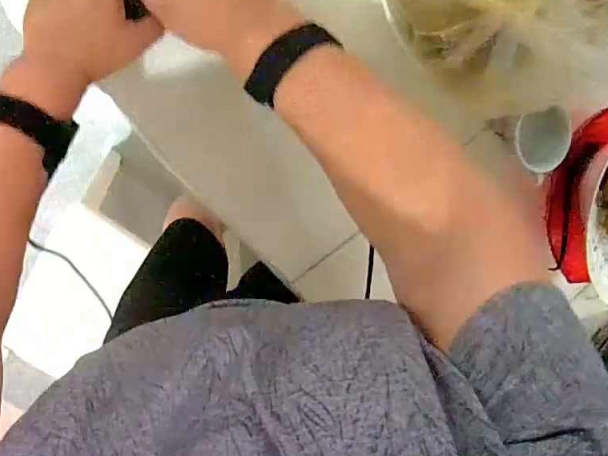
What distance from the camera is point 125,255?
72.4cm

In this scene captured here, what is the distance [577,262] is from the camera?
1.708 feet

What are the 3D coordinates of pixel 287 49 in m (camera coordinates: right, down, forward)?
(-0.006, -0.120, 0.319)

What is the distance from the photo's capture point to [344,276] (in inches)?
20.78

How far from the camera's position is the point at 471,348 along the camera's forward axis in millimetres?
223

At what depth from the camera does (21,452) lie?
179 mm

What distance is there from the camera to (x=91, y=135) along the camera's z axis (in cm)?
117.9

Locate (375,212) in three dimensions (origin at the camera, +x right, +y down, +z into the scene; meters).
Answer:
(0.043, -0.009, 0.294)

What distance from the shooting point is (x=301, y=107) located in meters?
0.322

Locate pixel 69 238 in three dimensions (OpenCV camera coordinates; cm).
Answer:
(-37.1, 1.3, 72.5)

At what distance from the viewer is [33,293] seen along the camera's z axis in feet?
2.701

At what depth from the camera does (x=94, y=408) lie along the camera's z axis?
0.759 ft
